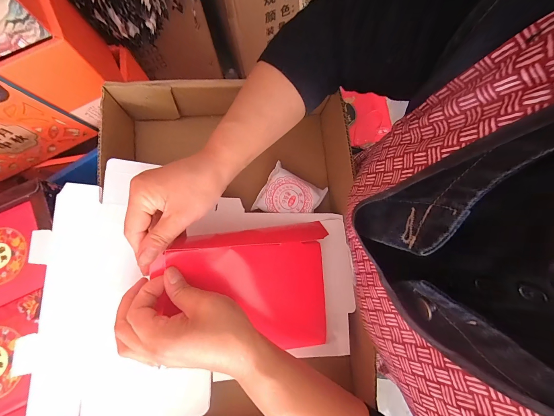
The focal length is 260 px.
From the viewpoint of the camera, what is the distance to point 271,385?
21.1 centimetres

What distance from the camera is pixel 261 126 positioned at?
0.842 ft

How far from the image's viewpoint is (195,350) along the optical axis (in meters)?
0.202

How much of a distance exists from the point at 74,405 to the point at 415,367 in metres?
0.314

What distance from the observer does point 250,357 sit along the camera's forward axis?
20.7 cm

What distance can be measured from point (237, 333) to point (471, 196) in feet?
0.637

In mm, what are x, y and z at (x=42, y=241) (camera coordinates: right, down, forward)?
(-231, 33, 255)

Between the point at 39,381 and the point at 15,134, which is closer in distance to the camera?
the point at 39,381

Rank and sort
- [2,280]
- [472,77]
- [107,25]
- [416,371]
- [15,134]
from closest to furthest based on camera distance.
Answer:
[472,77]
[416,371]
[2,280]
[15,134]
[107,25]

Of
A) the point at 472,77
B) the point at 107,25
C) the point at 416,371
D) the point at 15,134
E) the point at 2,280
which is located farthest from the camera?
the point at 107,25

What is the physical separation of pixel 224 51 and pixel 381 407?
102.4cm

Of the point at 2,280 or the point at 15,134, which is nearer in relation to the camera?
the point at 2,280

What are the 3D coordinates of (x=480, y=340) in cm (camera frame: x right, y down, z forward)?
(12.8, 8.3, 16.3)

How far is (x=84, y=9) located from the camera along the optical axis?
44.8 centimetres

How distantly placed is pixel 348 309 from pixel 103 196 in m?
0.331

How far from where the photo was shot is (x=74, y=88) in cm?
39.4

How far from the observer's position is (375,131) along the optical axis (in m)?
0.857

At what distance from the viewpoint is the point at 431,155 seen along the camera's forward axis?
0.603ft

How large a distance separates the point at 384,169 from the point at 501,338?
0.456 feet

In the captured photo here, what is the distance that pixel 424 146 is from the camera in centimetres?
19.0

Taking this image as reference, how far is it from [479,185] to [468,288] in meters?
0.068

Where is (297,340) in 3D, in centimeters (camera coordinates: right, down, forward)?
(2.5, 16.3, 31.9)

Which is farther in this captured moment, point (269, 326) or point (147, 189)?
point (269, 326)
